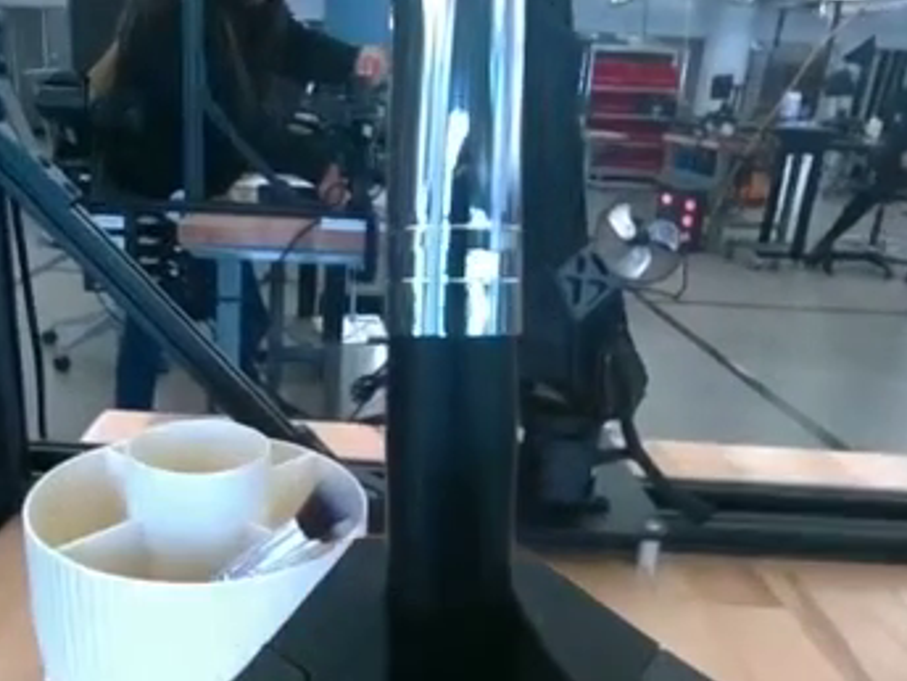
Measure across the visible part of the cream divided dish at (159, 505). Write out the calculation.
Actual size ≈ 13.6 cm
Opposite edges: (45, 671), (274, 441)
Size in the image = √((274 - 45)² + (671 - 441)²) = 325 px
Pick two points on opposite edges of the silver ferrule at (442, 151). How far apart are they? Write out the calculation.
Actual size ≈ 1.2 cm
Opposite edges: (391, 151), (518, 153)
Size in the image = √((518 - 391)² + (153 - 151)²) = 127 px
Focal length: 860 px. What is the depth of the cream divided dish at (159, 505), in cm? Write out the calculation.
Distance from the camera = focal length · actual size / size in the image = 860 · 13.6 / 325 = 36.0 cm
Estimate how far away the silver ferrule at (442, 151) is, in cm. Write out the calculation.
Distance from the camera = focal length · actual size / size in the image = 860 · 1.2 / 127 = 8.1 cm
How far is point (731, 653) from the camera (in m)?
0.450
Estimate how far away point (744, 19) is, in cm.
426.4
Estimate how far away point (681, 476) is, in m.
0.637
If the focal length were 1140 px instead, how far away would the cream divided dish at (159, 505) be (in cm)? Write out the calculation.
Distance from the camera = focal length · actual size / size in the image = 1140 · 13.6 / 325 = 47.7 cm
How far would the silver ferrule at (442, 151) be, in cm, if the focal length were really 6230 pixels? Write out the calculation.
Distance from the camera = focal length · actual size / size in the image = 6230 · 1.2 / 127 = 58.9 cm
